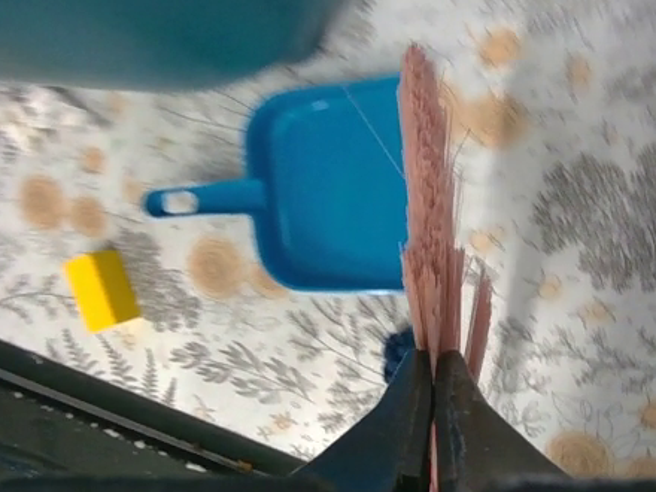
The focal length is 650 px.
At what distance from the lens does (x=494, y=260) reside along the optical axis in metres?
0.361

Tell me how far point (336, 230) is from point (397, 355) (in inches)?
3.35

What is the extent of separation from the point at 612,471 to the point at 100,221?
0.374m

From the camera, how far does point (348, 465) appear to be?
0.262ft

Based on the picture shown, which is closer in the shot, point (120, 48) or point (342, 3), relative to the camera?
point (120, 48)

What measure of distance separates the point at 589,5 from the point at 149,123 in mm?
284

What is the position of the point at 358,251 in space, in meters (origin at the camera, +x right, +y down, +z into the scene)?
(0.020, 0.003, 0.395)

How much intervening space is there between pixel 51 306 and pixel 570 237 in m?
0.375

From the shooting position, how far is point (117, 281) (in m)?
0.465

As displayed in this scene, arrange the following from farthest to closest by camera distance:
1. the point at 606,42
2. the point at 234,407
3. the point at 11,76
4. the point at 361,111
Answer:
the point at 234,407 > the point at 361,111 > the point at 606,42 > the point at 11,76

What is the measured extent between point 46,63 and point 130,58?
0.036m

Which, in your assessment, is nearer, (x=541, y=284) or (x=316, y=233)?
(x=541, y=284)

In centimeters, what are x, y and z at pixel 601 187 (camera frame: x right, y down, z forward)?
(14.7, -3.2, 33.1)

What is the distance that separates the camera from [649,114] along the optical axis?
31.7 cm

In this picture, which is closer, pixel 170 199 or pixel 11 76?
pixel 11 76

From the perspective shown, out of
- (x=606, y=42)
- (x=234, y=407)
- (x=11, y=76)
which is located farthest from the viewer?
(x=234, y=407)

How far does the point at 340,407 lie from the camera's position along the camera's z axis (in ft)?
1.364

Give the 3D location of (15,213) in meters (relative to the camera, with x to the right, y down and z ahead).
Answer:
(-0.222, -0.022, 0.511)

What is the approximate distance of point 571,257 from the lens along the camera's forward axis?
342mm

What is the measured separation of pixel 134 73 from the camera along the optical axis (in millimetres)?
305

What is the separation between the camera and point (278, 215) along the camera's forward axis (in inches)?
16.25

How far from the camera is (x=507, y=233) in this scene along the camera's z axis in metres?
0.356

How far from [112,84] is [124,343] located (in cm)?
22.3
